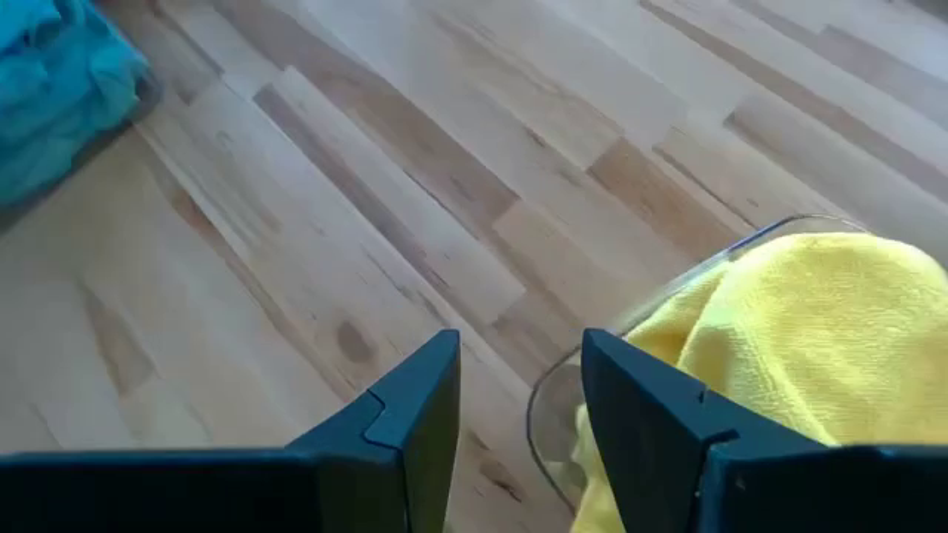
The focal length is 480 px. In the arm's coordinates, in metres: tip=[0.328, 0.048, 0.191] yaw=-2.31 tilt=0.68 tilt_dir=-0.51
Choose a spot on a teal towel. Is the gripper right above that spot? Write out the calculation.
Teal towel: pixel (74, 67)
Where the gripper would land: (561, 392)
Offset right in the image ≈ -0.349 m
Offset up in the image ≈ 0.238 m
Image right, in the arm's axes = (cos(yaw), sin(yaw)) = (cos(-2.31), sin(-2.31)) = (-0.674, -0.739)
Image up, in the arm's axes = (-sin(yaw), cos(yaw)) = (0.739, -0.674)
Move = offset right × image right + offset up × image up = -0.349 × (-0.674, -0.739) + 0.238 × (0.739, -0.674) = (0.411, 0.097) m
New position = tip + move = (0.328, 0.048) + (0.411, 0.097) = (0.739, 0.145) m
Length of the move = √(0.411² + 0.097²) = 0.422 m
Lined up (within 0.02 m)? 0.422 ≥ 0.02, so no
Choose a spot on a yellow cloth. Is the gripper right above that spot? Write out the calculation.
Yellow cloth: pixel (805, 327)
Where the gripper would land: (561, 392)
Offset right in the image ≈ 0.093 m
Offset up in the image ≈ 0.016 m
Image right, in the arm's axes = (cos(yaw), sin(yaw)) = (cos(-2.31), sin(-2.31)) = (-0.674, -0.739)
Image up, in the arm's axes = (-sin(yaw), cos(yaw)) = (0.739, -0.674)
Move = offset right × image right + offset up × image up = 0.093 × (-0.674, -0.739) + 0.016 × (0.739, -0.674) = (-0.051, -0.080) m
New position = tip + move = (0.328, 0.048) + (-0.051, -0.080) = (0.277, -0.032) m
Length of the move = √((-0.051)² + (-0.080)²) = 0.095 m
Lined up (within 0.02 m)? 0.095 ≥ 0.02, so no
